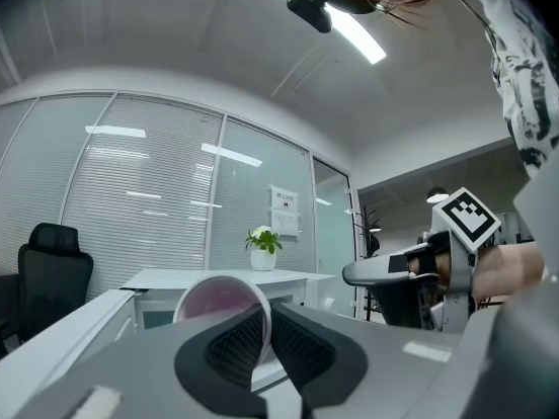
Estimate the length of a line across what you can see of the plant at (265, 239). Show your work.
Real size ≈ 10.3 cm
Opposite edges: (247, 236), (279, 242)
Size in the image = sqrt((279 - 247)^2 + (242 - 236)^2) = 33 px
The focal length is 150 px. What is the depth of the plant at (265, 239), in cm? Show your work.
Distance from the camera = focal length * real size / size in the image = 150 * 10.3 / 33 = 46.8 cm
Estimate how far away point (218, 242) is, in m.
1.075
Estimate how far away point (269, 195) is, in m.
1.379
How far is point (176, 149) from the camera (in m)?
0.989
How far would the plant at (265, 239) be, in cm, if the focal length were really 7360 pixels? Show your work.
Distance from the camera = focal length * real size / size in the image = 7360 * 10.3 / 33 = 2297.2 cm
